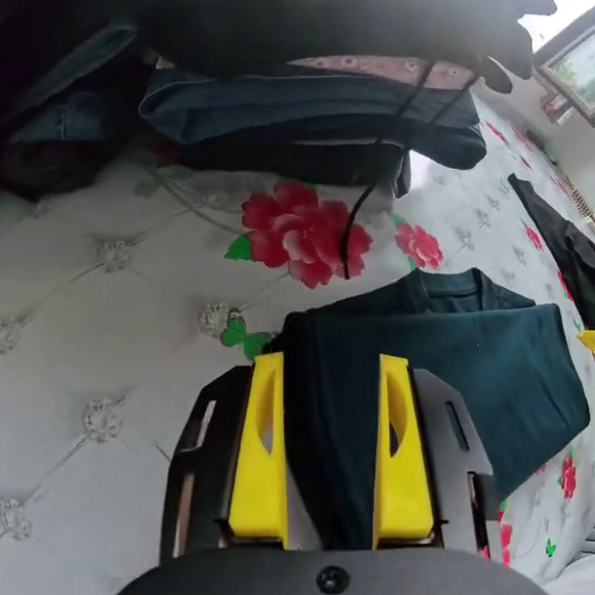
Which one's further back, the spot at column 525, row 211 or the spot at column 199, row 291? Reply in plain English.

The spot at column 525, row 211 lies farther out.

Depth to the spot at column 483, row 574, please. Reply in plain English.

The camera is 0.031 metres from the spot at column 483, row 574.

So how far away from us is the spot at column 512, row 229 in this picture? Reply in plain English.

Estimated at 0.485 metres.

What's the depth to the spot at column 177, row 347? Reply in plain English.

The spot at column 177, row 347 sits about 0.202 metres away.

